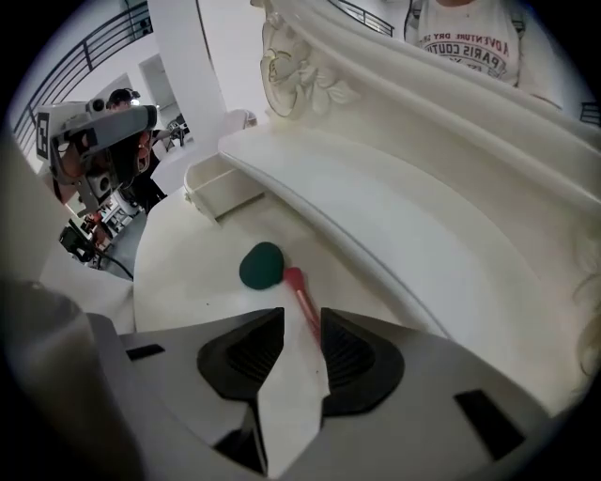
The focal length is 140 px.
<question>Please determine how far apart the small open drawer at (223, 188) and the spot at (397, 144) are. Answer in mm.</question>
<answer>227mm</answer>
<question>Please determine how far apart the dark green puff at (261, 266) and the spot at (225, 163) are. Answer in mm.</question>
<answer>263mm</answer>
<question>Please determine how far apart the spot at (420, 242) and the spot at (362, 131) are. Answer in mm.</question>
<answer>141mm</answer>
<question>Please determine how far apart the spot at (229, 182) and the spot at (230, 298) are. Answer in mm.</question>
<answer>160mm</answer>
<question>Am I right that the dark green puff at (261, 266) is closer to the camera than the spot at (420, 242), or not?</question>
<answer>no</answer>
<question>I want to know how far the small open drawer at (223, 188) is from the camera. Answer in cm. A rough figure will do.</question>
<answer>19cm</answer>
